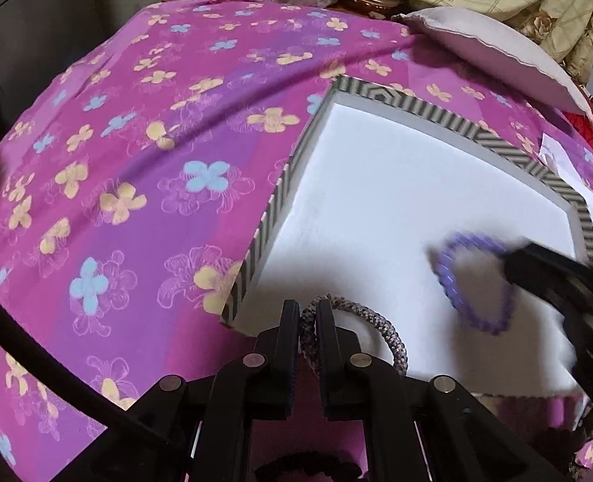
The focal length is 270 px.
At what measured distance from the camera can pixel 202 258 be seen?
0.171 m

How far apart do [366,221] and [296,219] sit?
0.161 ft

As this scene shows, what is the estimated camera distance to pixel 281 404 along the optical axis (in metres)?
0.066

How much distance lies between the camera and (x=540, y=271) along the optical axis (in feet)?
0.279

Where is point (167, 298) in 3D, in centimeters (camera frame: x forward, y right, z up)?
(15.7, -8.4, -3.7)

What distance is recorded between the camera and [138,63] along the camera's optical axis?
291 mm

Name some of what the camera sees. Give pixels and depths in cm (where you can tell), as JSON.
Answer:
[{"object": "purple bracelet", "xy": [476, 282]}, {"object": "shallow box", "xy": [513, 152], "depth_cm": 20.8}, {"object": "grey braided bracelet", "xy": [375, 323]}]

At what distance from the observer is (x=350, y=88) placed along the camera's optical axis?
0.717ft

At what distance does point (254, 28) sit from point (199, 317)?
442 mm

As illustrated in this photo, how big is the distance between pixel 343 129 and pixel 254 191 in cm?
10.2

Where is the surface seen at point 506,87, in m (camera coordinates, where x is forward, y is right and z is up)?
(0.342, 0.407, 0.303)

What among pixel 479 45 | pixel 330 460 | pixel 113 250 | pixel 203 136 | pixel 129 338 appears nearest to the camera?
pixel 330 460

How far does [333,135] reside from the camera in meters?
0.222

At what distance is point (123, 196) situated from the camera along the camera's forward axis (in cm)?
18.5

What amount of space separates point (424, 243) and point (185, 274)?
16.7 centimetres

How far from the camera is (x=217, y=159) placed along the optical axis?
0.682ft

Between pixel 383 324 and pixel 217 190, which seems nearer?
pixel 383 324

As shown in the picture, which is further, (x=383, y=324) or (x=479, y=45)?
(x=479, y=45)
